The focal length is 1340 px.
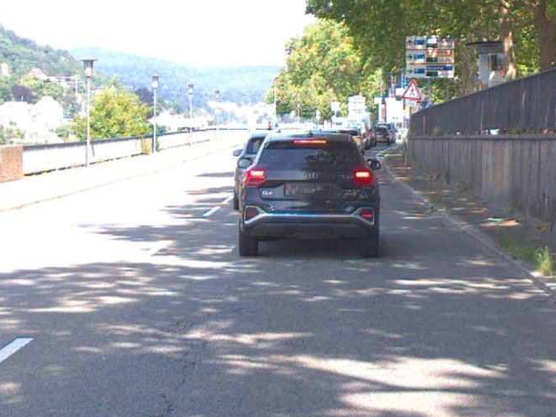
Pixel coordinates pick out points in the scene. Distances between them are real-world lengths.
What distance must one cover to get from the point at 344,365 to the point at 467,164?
80.5 ft

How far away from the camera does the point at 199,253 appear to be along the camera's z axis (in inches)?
670

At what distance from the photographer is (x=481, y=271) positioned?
15168 millimetres

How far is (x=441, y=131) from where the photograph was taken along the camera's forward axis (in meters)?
42.7

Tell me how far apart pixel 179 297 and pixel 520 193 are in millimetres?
12856

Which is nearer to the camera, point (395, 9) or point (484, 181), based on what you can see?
point (484, 181)

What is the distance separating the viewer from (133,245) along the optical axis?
18288 millimetres

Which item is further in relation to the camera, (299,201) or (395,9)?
(395,9)

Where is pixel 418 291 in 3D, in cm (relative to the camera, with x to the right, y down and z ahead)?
(138, 78, 1316)

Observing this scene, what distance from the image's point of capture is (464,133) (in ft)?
110

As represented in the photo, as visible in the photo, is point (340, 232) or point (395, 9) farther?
point (395, 9)

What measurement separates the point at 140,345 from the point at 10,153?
32798 millimetres

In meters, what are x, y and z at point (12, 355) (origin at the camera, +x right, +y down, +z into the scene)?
(-1.81, 0.96, 9.37)

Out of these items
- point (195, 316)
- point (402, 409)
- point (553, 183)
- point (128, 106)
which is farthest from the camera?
point (128, 106)

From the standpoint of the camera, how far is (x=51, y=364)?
901 cm

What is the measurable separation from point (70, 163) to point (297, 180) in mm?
37380

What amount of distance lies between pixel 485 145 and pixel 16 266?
15.6m

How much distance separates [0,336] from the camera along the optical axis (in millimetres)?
10369

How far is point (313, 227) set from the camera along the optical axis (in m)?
16.2

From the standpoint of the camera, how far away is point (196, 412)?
755 centimetres

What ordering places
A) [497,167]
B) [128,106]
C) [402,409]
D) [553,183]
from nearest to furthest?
[402,409] < [553,183] < [497,167] < [128,106]

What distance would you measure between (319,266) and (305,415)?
27.1 feet

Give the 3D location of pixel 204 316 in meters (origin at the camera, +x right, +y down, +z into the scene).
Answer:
(-0.62, 0.87, 11.57)
